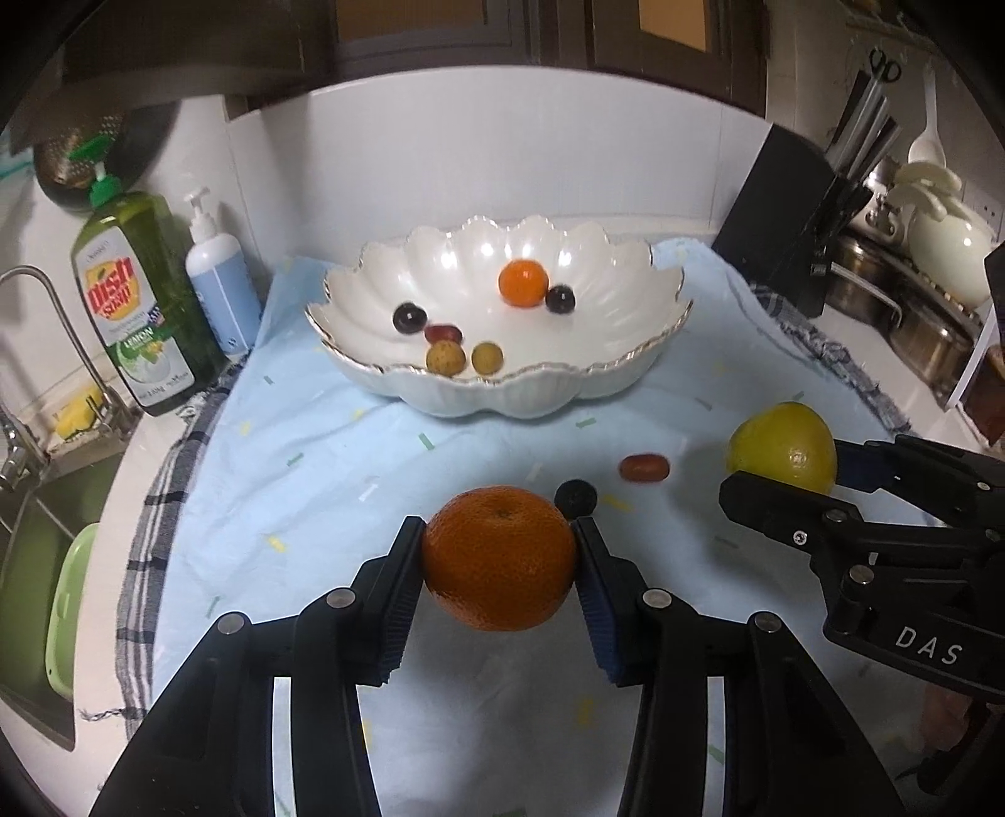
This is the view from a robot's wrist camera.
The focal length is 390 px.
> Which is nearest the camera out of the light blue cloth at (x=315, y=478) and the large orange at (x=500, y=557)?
the large orange
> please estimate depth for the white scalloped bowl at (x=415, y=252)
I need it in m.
0.356 m
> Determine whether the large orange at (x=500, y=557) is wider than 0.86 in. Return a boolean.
true
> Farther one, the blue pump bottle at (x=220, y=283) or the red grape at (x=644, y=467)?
the blue pump bottle
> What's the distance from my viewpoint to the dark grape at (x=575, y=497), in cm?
19.6 cm
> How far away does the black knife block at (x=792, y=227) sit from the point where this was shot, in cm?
29.9 cm
